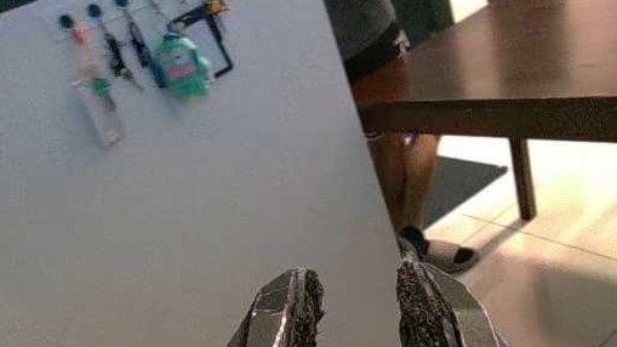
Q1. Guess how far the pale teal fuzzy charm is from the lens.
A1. Approximately 28.1 in

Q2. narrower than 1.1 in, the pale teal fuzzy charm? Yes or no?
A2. No

